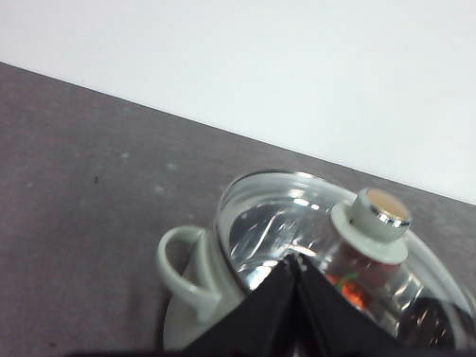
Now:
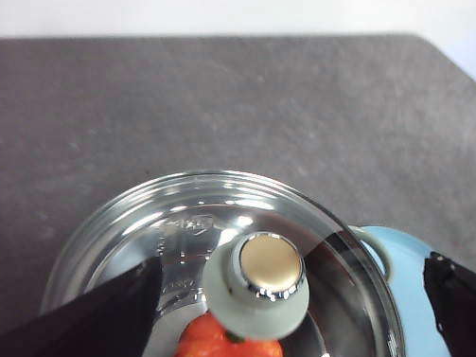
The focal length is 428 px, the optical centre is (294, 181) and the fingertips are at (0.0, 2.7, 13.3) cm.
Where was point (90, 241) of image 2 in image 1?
[247, 191]
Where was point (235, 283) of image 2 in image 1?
[358, 209]
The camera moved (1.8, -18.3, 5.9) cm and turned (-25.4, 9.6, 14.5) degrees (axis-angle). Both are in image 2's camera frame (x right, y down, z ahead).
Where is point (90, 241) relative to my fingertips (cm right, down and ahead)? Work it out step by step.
In image 1: (247, 191)
Lens distortion: small
Corrected for the turn = (247, 191) rotated by (25.4, -9.6, -14.5) degrees = (143, 12)
Shift in y = 12 - 241 = -229 px
Pixels from centre = 12 - 181 = -169 px
Depth = (focal length · move down - pixels from centre · move ahead) / shift = (428 · (-18.3) - (-169) · 5.9) / (-229) = (-7832.4 - (-997.1)) / (-229) = -6835.3 / (-229) = 29.8 cm
Right of the camera = (x - centre x) · depth / focal length = (90 - 294) · 29.8 / 428 = -14.2 cm
Down from the camera = (y - centre y) · depth / focal length = (241 - 181) · 29.8 / 428 = 4.2 cm
From the fingertips = (right, down, depth) - fingertips = (-14.2, 4.2, 29.8) - (0.0, 2.7, 13.3) = (-14.2, 1.5, 16.5) cm
If I closed now, would that point be between the fingertips? no
